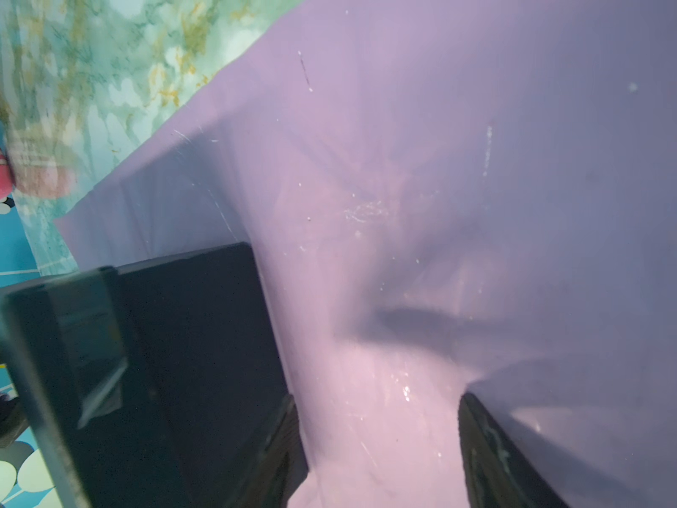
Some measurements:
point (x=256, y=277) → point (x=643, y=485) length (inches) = 5.8
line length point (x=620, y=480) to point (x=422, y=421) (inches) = 2.3
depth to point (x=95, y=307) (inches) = 3.6
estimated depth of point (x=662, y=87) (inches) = 2.0
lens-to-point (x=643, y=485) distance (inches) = 2.6
